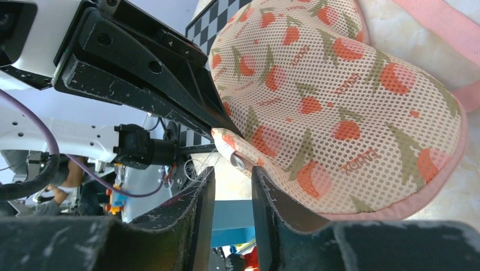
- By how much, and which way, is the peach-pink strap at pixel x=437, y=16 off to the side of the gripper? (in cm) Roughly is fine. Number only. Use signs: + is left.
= -17
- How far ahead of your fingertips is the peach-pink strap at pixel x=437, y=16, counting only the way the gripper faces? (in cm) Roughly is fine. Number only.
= 13
